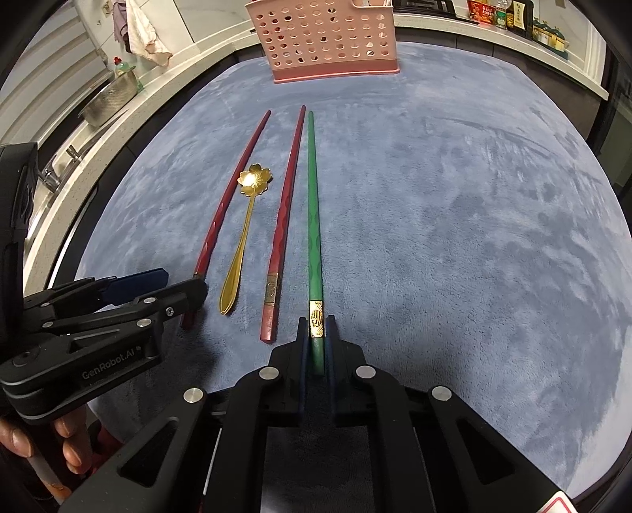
### How far away from the viewer does the gold spoon at x=243, y=237 sit (m)? Number only.
0.167

### How far away from the viewer does point x=437, y=197 sit (m)? Number only.
0.147

### How far away from the viewer does the green chopstick at x=314, y=221 sit (m)? Number only.
0.157

### How far away from the viewer does point x=303, y=231 sit (m)? Number only.
0.157

### How far away from the viewer does point x=139, y=364 sit (m)? Number only.
0.077

### How far away from the viewer does the blue mat at x=454, y=237 sit (m)? Number only.
0.132

